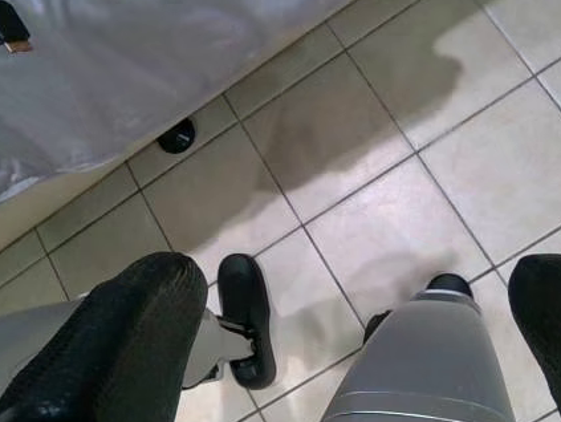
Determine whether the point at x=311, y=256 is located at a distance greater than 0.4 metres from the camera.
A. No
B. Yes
B
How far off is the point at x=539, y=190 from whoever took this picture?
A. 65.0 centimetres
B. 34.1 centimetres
A
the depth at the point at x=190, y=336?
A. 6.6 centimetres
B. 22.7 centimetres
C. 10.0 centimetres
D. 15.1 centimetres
C
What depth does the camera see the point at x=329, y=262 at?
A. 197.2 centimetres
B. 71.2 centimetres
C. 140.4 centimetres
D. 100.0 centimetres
B
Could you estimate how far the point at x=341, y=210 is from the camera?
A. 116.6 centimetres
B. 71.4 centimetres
B
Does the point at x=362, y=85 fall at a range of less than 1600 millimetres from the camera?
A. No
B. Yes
B
